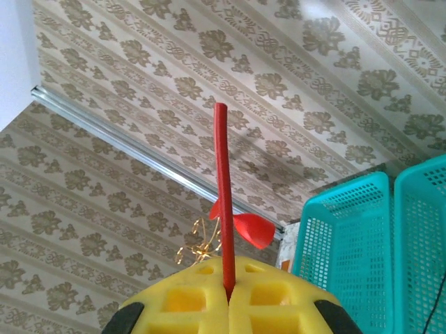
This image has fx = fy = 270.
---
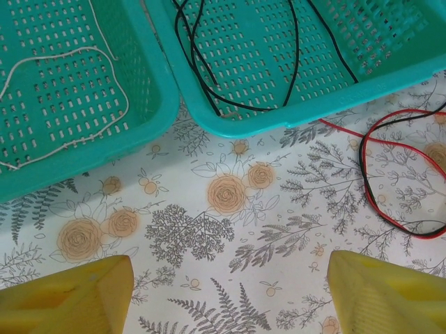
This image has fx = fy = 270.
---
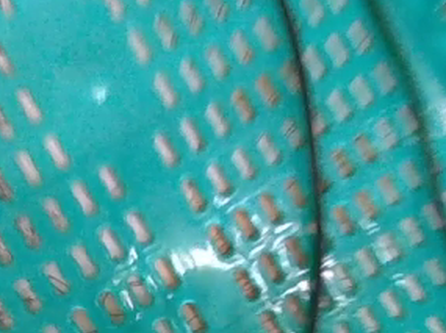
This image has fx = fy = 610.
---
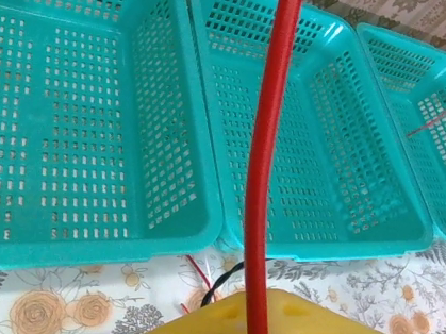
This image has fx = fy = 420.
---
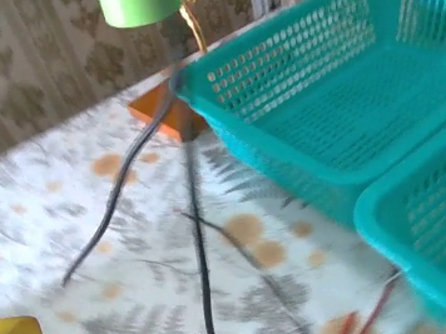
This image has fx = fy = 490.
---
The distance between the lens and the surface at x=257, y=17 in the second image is thirty-five centimetres.
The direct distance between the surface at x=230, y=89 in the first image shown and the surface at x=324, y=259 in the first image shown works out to fifty-one centimetres.
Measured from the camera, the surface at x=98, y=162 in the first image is eighty-four centimetres away.
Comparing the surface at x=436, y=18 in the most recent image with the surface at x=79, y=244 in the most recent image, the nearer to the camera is the surface at x=79, y=244 in the most recent image.
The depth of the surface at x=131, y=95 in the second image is twenty-nine centimetres.
